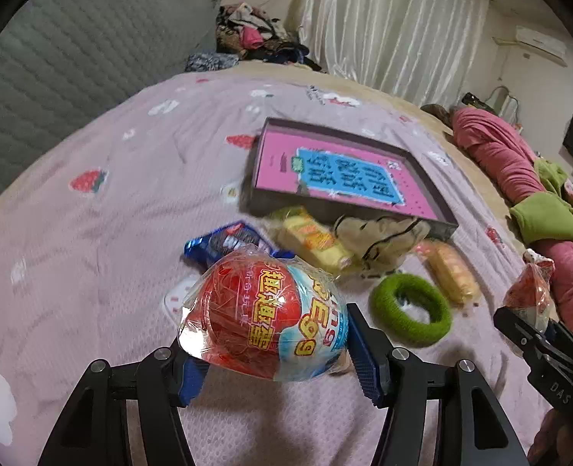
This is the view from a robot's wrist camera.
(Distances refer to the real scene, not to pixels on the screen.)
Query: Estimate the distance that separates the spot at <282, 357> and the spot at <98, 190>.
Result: 29.4 cm
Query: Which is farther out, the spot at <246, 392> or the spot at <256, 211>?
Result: The spot at <256, 211>
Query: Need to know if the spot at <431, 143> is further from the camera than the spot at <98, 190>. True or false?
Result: True
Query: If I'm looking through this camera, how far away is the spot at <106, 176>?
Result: 24.6 cm
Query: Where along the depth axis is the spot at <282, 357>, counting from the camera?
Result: 7.6 cm
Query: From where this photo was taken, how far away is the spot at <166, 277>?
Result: 17.9 cm
